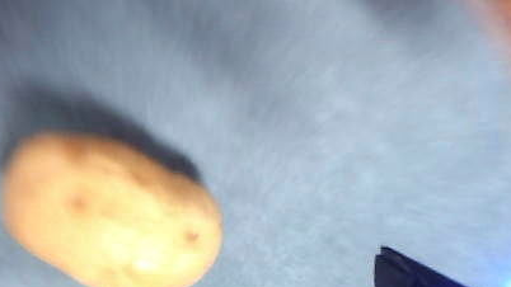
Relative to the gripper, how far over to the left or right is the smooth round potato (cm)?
Best guess: 2.7 cm to the left.

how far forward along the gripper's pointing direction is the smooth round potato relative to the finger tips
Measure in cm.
The smooth round potato: 8.3 cm.

